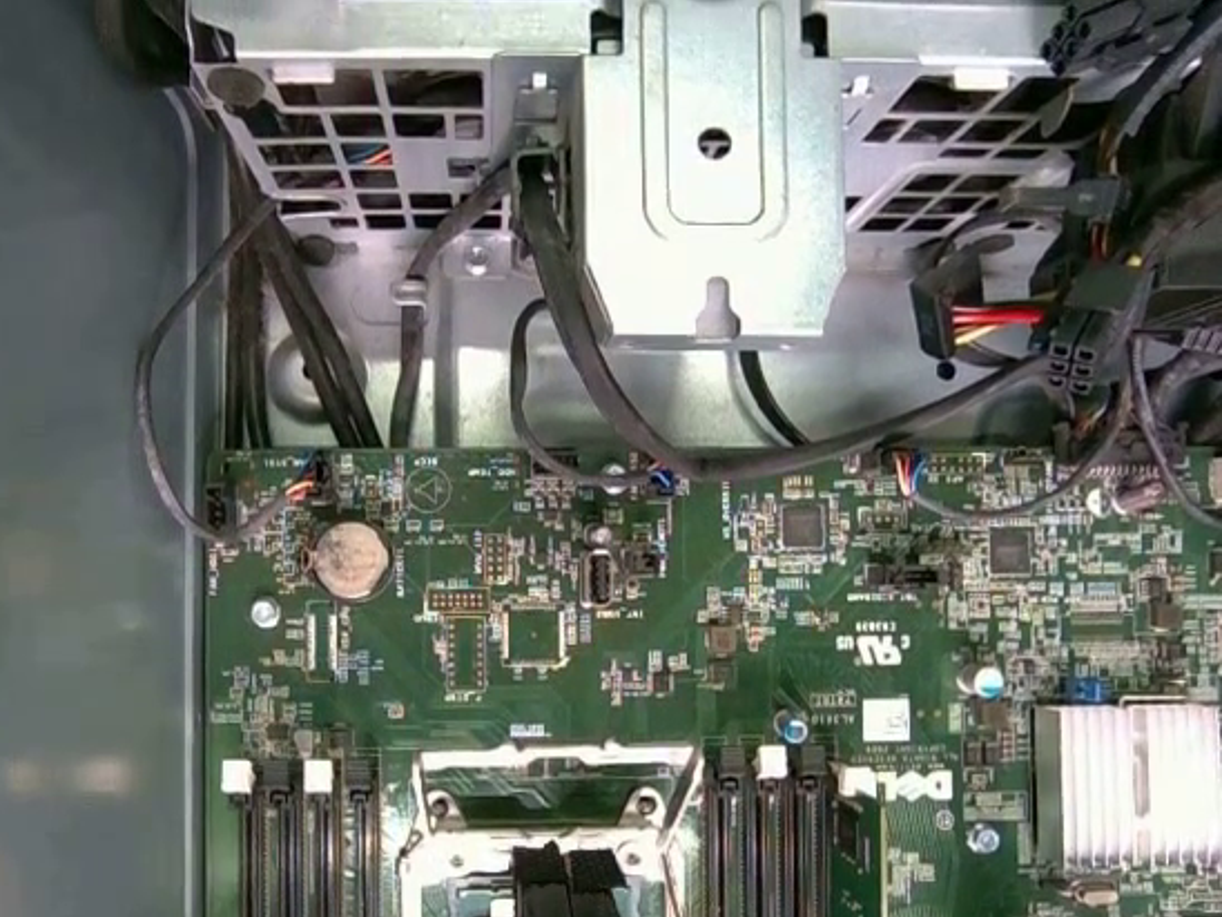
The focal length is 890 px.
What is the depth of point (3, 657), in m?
0.144
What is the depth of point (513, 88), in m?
0.175
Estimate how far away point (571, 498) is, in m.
0.241
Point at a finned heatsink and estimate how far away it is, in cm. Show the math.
Pixel: (1129, 773)
Edge pixels: (1127, 704), (1130, 864)
Apparent size = √((1130 − 1127)² + (864 − 704)²) = 160 px
True size ≈ 4.3 cm
Distance from the camera = focal length × true size / apparent size = 890 × 4.3 / 160 = 23.9 cm
